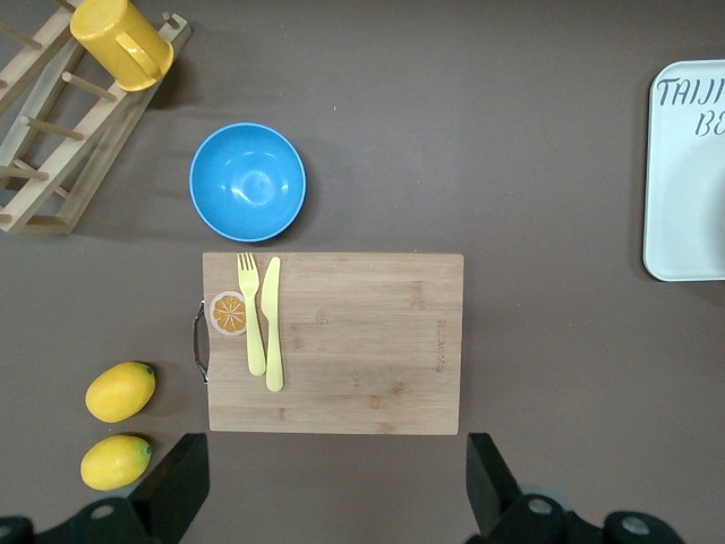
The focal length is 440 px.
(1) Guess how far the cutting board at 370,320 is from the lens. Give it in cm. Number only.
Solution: 55.6
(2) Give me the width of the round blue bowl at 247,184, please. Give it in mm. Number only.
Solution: 133
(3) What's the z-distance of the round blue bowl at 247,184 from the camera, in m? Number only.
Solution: 0.541
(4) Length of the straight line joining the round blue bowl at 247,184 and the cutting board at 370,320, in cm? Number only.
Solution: 22.8
